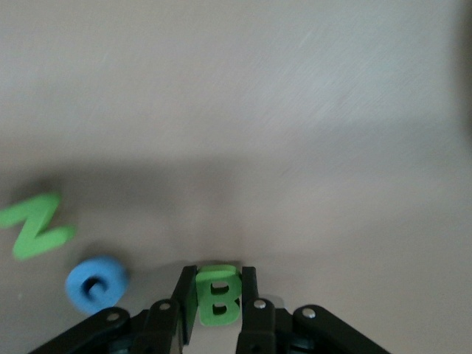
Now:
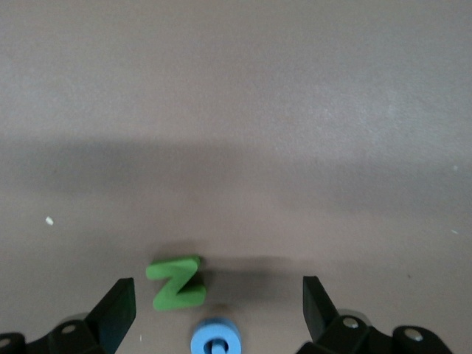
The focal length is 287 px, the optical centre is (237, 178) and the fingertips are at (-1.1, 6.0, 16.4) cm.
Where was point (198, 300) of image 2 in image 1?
[61, 239]
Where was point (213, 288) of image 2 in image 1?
[82, 225]
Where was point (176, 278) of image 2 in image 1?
[30, 220]
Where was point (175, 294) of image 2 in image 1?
[34, 237]
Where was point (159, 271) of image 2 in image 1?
[12, 216]
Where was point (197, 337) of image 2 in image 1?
[72, 279]
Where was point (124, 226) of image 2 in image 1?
out of view
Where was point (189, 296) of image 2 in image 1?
[49, 236]
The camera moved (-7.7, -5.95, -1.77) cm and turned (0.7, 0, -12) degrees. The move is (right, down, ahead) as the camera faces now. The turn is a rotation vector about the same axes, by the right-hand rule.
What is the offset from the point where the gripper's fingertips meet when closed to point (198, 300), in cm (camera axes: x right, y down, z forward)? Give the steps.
Same point in image 1: (61, 239)
Lens distortion: small
Corrected for the turn = (61, 239) rotated by (-0.7, 0, 12) degrees = (51, 205)
Parallax in x = 51 − 198 = -147 px
Pixels from centre = 51 − 237 = -186 px
Depth = (focal length × move right − pixels from centre × move ahead) ÷ parallax = (287 × (-7.7) − (-186) × (-1.77)) ÷ (-147) = (-2209.9 − 329.22) ÷ (-147) = -2539.12 ÷ (-147) = 17.3 cm
Right of the camera = (x − centre x) × depth ÷ focal length = (198 − 237) × 17.3 ÷ 287 = -2.4 cm
Down from the camera = (y − centre y) × depth ÷ focal length = (300 − 178) × 17.3 ÷ 287 = 7.4 cm
From the fingertips = (right, down, depth) − fingertips = (-2.4, 7.4, 17.3) − (-1.1, 6.0, 16.4) = (-1.3, 1.4, 0.9) cm
Between the fingers? maybe
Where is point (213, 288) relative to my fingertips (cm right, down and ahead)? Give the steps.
Same point in image 1: (82, 225)
Lens distortion: small
Corrected for the turn = (82, 225) rotated by (-0.7, 0, 12) degrees = (75, 195)
Parallax in x = 75 − 213 = -138 px
Pixels from centre = 75 − 237 = -162 px
Depth = (focal length × move right − pixels from centre × move ahead) ÷ parallax = (287 × (-7.7) − (-162) × (-1.77)) ÷ (-138) = (-2209.9 − 286.74) ÷ (-138) = -2496.64 ÷ (-138) = 18.1 cm
Right of the camera = (x − centre x) × depth ÷ focal length = (213 − 237) × 18.1 ÷ 287 = -1.5 cm
Down from the camera = (y − centre y) × depth ÷ focal length = (288 − 178) × 18.1 ÷ 287 = 6.9 cm
From the fingertips = (right, down, depth) − fingertips = (-1.5, 6.9, 18.1) − (-1.1, 6.0, 16.4) = (-0.4, 0.9, 1.7) cm
Between the fingers? no
